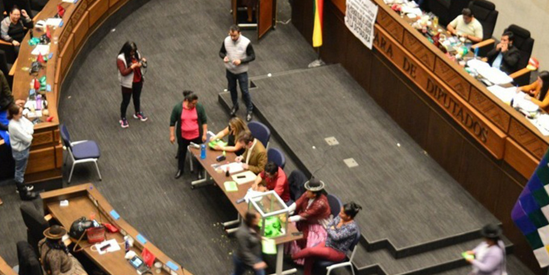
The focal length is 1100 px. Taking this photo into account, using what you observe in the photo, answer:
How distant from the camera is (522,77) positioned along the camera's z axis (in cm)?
1379

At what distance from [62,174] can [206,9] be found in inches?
199

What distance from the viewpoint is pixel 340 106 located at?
14284 mm

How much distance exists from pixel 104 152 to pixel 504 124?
4.92 metres

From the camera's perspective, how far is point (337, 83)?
14806 mm

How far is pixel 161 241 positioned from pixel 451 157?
354cm

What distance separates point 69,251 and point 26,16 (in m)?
5.11

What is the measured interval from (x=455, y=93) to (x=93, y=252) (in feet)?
14.9

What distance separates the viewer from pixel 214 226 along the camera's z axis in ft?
40.7

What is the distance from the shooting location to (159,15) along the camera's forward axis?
17.0 m

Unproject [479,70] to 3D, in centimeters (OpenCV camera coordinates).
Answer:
(237, -77, 1280)

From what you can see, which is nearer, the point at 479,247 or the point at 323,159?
the point at 479,247

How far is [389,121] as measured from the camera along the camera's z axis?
14.1 metres

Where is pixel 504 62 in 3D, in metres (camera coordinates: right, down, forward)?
(2.89, -0.93, 13.83)

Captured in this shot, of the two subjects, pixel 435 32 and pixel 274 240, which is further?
pixel 435 32

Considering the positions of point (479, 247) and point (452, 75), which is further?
point (452, 75)

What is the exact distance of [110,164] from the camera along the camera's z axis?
44.0ft

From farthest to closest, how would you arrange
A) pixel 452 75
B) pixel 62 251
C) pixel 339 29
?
pixel 339 29 → pixel 452 75 → pixel 62 251

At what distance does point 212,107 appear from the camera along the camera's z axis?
14.6m

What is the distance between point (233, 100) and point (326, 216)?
10.2ft

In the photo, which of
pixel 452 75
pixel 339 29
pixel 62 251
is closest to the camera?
pixel 62 251

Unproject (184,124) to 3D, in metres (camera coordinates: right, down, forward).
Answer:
(-1.04, -0.15, 12.82)

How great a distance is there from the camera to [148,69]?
1548 cm
